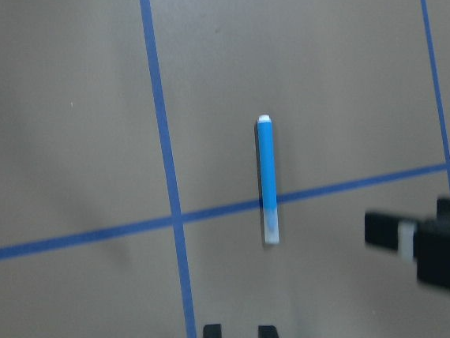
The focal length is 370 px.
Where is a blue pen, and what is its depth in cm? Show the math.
Location: (264, 125)
Opposite edges: (264, 114), (272, 243)
Apparent span = √((272 − 264)² + (243 − 114)²) = 129 px
Physical span ≈ 14.1 cm
Distance from the camera = focal length × physical span / apparent span = 370 × 14.1 / 129 = 40.4 cm
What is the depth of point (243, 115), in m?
0.40
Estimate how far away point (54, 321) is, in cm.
32.2
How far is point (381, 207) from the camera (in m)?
0.47
